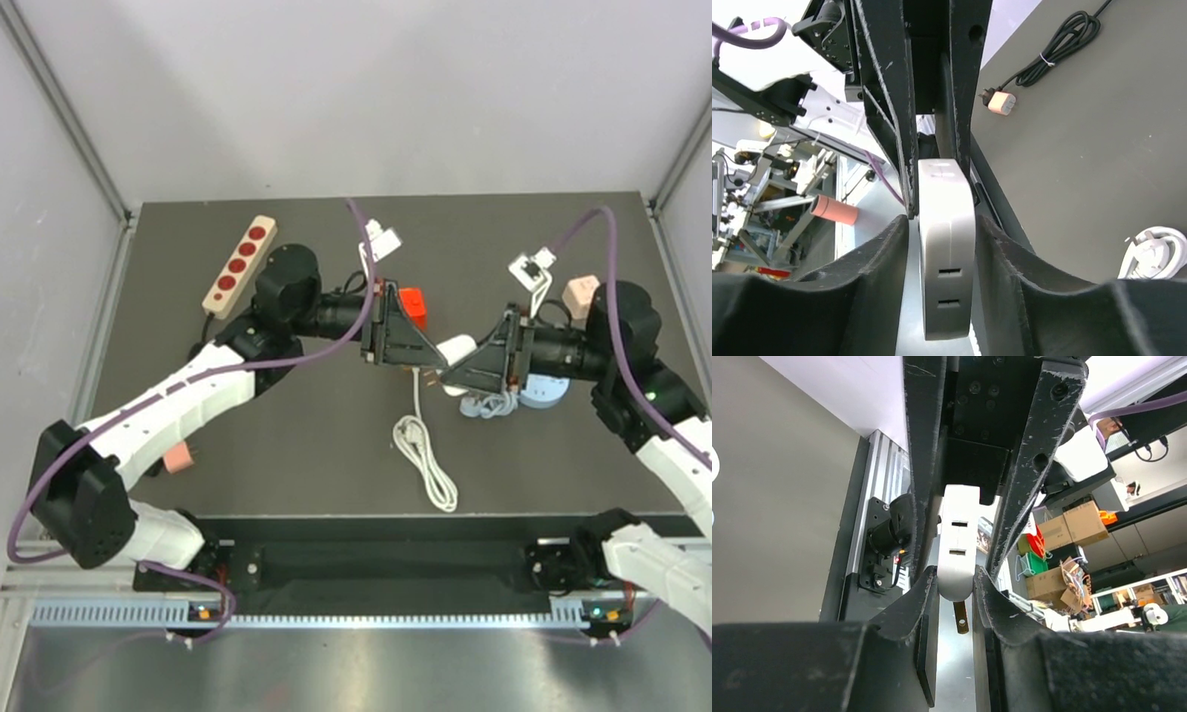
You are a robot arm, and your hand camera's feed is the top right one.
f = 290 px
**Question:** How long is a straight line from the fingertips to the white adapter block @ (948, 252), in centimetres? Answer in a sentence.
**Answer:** The fingertips are 6 centimetres from the white adapter block @ (948, 252).

